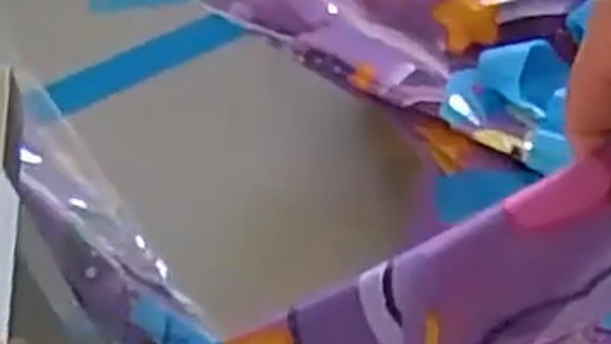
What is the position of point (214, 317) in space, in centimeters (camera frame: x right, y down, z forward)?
(-7.7, 12.3, 96.7)

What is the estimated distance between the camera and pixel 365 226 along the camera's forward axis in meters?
0.98

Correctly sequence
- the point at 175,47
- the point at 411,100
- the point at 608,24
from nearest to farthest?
the point at 608,24, the point at 411,100, the point at 175,47

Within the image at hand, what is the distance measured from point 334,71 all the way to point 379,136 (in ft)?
0.23

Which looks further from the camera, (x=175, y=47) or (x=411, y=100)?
(x=175, y=47)

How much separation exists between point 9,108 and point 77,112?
0.50m

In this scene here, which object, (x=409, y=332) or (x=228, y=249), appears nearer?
(x=409, y=332)

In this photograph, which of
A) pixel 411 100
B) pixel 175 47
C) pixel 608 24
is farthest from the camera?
pixel 175 47

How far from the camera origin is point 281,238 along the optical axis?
0.98 meters

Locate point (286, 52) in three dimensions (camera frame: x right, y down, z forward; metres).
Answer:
(-0.016, -0.103, 0.988)

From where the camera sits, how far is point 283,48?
0.99 metres

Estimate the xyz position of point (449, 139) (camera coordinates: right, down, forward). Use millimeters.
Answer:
(118, -27, 933)

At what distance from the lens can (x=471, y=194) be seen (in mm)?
923

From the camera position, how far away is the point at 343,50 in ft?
3.18

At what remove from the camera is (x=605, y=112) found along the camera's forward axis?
0.39 metres

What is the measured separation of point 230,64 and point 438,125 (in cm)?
20.1

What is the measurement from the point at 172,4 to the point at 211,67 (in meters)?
0.10

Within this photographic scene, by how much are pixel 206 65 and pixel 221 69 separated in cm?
2.3

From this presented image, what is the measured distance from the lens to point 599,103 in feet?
1.29

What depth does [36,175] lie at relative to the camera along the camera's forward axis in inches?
40.14

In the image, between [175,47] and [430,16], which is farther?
[175,47]

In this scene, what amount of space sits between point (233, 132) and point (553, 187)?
62.9cm

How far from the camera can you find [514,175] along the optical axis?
36.30 inches
